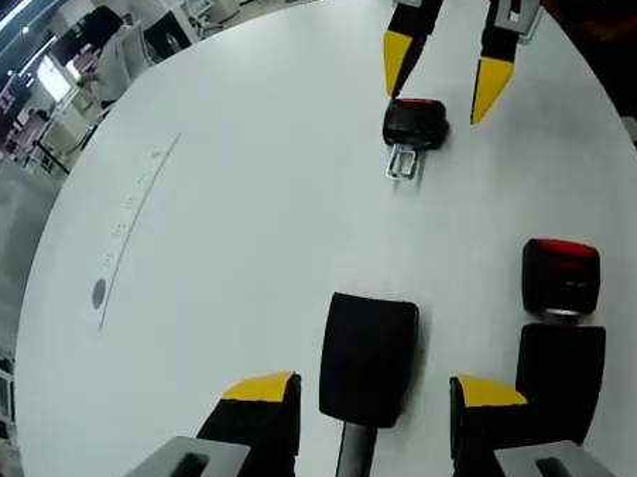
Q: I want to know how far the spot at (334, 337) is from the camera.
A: 16.0 centimeters
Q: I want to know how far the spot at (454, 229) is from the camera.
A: 19.1 centimeters
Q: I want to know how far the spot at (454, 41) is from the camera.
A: 28.8 centimeters
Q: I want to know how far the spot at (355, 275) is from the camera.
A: 20.2 centimeters
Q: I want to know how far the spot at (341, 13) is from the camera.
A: 41.8 centimeters
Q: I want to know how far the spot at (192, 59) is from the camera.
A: 54.7 centimeters
